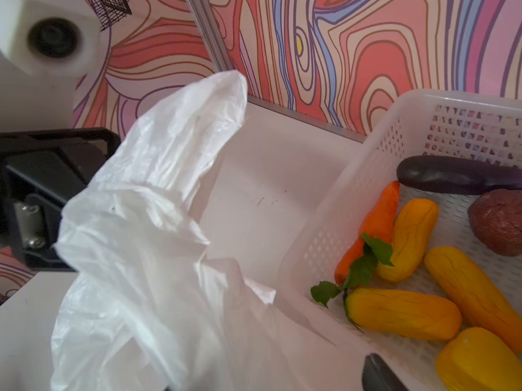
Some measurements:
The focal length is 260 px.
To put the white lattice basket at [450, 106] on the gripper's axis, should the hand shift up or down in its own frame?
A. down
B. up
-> B
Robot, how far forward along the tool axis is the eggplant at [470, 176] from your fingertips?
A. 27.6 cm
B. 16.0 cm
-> A
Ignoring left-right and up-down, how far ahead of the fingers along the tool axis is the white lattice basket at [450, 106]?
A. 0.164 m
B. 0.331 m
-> B
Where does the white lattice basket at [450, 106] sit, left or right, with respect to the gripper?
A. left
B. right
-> B
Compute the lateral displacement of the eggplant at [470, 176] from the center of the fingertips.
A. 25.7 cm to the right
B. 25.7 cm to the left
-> A
